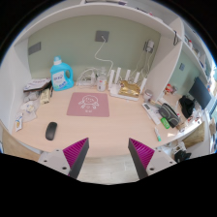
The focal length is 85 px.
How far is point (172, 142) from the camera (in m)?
1.20
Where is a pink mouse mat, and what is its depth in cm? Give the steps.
Pixel: (88, 105)
Edges: (69, 103), (108, 105)
Apparent size = sqrt((108 - 69)**2 + (105 - 103)**2) = 39 px
Real size ~ 25.9 cm
Distance from the camera = focal length * real size / apparent size = 85 * 25.9 / 39 = 56.4 cm
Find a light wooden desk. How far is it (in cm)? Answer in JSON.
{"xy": [106, 131], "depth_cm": 43.8}
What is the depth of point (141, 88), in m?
0.59
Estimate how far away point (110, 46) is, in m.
0.49
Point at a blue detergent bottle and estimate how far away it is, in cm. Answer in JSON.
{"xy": [62, 74], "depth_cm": 49.9}
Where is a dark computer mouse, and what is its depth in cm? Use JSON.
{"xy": [51, 130], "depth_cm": 35.5}
